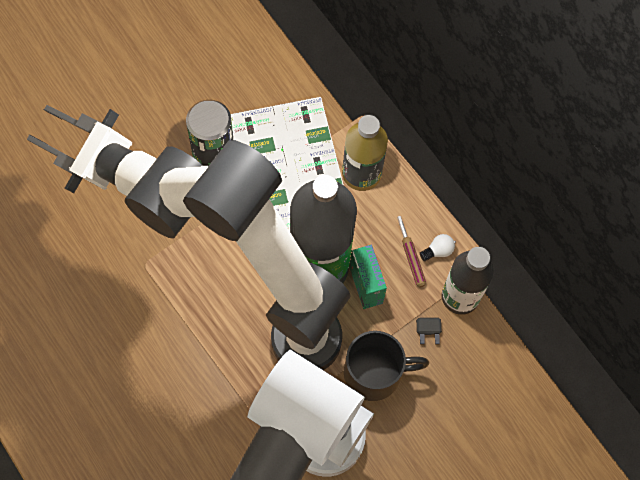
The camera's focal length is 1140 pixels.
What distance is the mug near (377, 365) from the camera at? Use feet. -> ~5.4 feet
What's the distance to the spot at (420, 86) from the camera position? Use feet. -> ~8.0 feet
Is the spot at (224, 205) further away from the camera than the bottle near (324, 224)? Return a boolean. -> False
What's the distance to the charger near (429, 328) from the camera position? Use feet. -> ~5.5 feet
